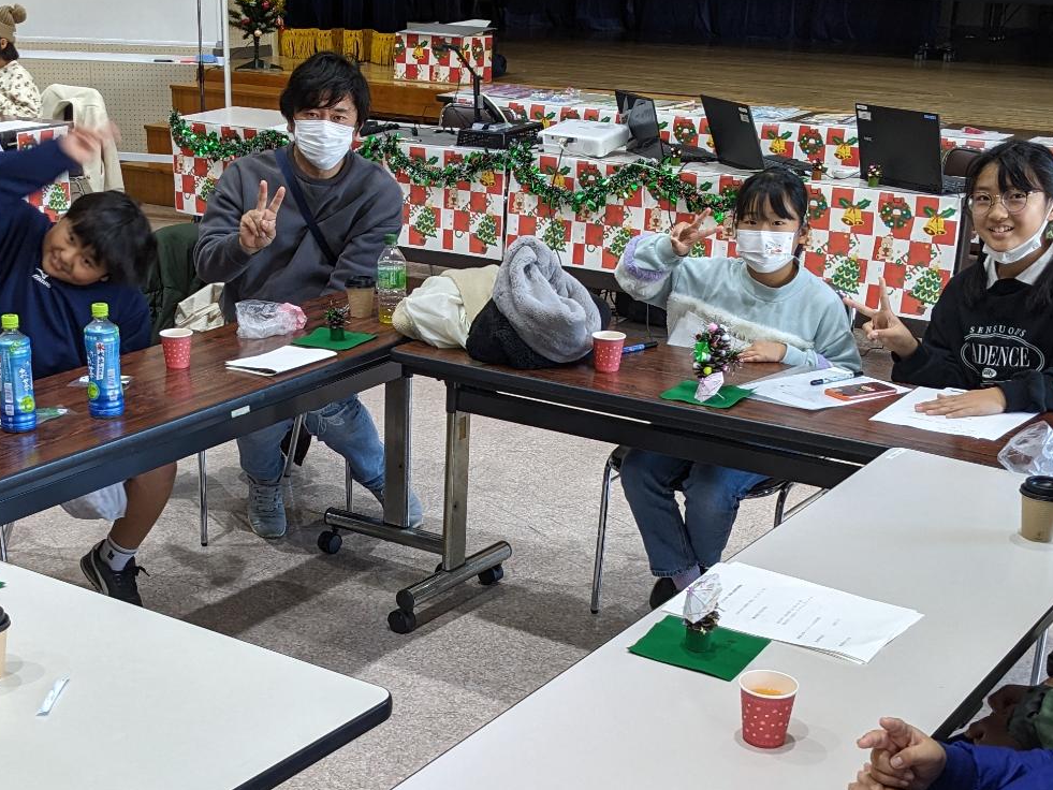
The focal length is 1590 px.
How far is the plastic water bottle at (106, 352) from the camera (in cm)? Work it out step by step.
Edge pixels: (99, 301), (107, 418)
Physical size across the line of sight ~ 24.5 cm
Apparent size = sqrt((107 - 99)**2 + (418 - 301)**2) = 117 px
Distance = focal length * physical size / apparent size = 1590 * 24.5 / 117 = 332.9 cm
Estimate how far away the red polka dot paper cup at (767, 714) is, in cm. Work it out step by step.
Edge pixels: (767, 669), (767, 749)
Physical size across the line of sight ~ 10.0 cm
Apparent size = 749 - 669 = 80 px
Distance = focal length * physical size / apparent size = 1590 * 10.0 / 80 = 198.8 cm
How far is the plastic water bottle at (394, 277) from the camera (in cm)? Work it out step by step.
Edge pixels: (391, 239), (390, 326)
Physical size across the line of sight ~ 22.4 cm
Apparent size = sqrt((391 - 390)**2 + (326 - 239)**2) = 87 px
Distance = focal length * physical size / apparent size = 1590 * 22.4 / 87 = 409.4 cm
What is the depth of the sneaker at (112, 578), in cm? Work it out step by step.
Edge pixels: (80, 560), (142, 603)
Physical size across the line of sight ~ 19.2 cm
Apparent size = sqrt((142 - 80)**2 + (603 - 560)**2) = 75 px
Distance = focal length * physical size / apparent size = 1590 * 19.2 / 75 = 407.0 cm
